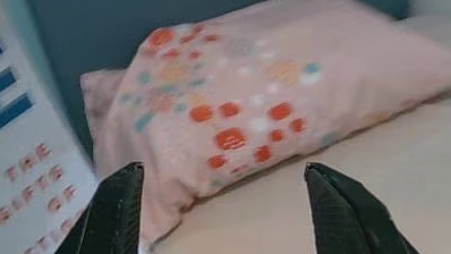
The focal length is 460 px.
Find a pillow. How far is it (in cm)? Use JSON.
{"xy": [256, 86], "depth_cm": 73.9}
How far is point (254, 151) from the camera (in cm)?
70.2
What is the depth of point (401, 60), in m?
0.77
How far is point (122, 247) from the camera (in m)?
0.08
